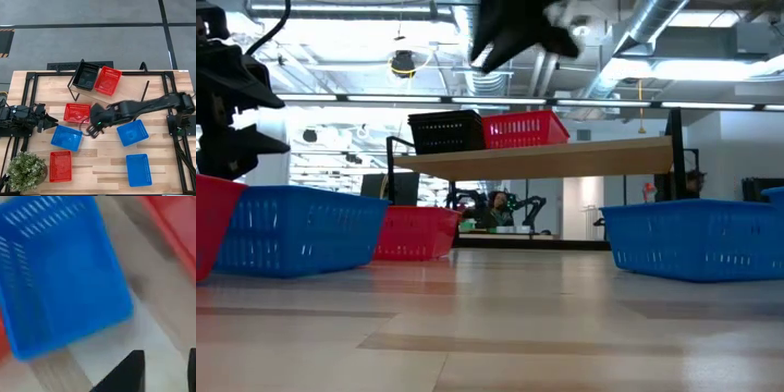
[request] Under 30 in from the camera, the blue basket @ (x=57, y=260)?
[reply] Yes
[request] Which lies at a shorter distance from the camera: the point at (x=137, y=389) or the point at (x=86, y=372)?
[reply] That's the point at (x=137, y=389).
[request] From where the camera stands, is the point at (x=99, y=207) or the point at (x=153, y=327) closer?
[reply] That would be the point at (x=153, y=327).
